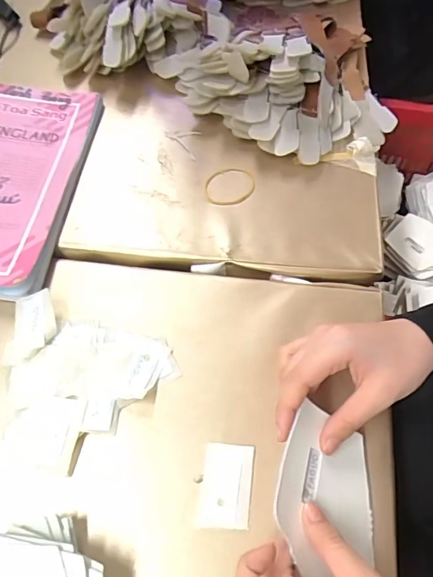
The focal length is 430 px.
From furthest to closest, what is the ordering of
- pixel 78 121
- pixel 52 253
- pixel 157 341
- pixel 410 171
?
pixel 410 171 → pixel 78 121 → pixel 52 253 → pixel 157 341

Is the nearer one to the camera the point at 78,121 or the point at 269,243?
the point at 269,243

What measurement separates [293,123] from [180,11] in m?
0.189

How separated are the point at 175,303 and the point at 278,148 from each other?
18.5 cm

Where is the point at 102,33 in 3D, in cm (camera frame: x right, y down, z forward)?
(-12.4, -27.7, 46.6)

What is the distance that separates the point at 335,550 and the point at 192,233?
273 mm

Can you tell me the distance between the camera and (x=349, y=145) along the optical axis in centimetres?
44.5

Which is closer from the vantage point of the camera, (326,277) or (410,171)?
(326,277)

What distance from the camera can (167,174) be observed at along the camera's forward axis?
43.6 centimetres

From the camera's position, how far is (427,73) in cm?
83.0

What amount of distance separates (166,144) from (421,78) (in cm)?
64.4

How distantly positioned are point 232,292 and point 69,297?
14.6 centimetres

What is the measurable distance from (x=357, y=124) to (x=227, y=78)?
0.145 meters

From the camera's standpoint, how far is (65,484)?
1.037 feet

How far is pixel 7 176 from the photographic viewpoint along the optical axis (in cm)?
41.9

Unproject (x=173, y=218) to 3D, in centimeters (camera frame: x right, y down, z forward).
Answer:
(-4.2, -6.7, 41.3)

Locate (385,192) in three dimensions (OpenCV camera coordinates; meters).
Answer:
(0.308, -0.175, 0.782)

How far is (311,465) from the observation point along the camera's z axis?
0.947 feet

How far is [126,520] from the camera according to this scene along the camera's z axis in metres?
0.306

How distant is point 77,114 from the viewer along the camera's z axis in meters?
0.465

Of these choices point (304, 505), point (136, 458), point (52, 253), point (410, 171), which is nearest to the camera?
point (304, 505)

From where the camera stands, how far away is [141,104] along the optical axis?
484 mm

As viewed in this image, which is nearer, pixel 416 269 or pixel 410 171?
pixel 416 269
